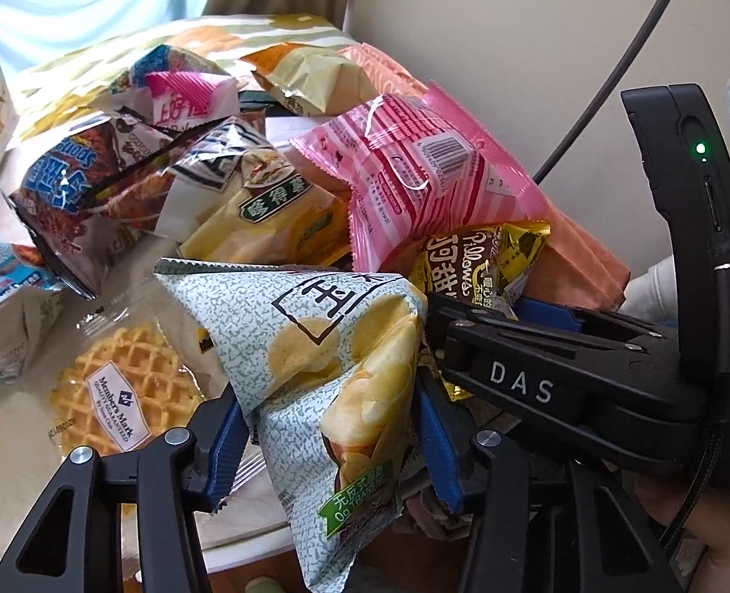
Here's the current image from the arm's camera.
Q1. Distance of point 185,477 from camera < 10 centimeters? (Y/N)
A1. Y

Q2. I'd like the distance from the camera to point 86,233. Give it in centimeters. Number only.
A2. 13.6

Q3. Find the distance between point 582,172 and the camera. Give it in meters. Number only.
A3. 0.603

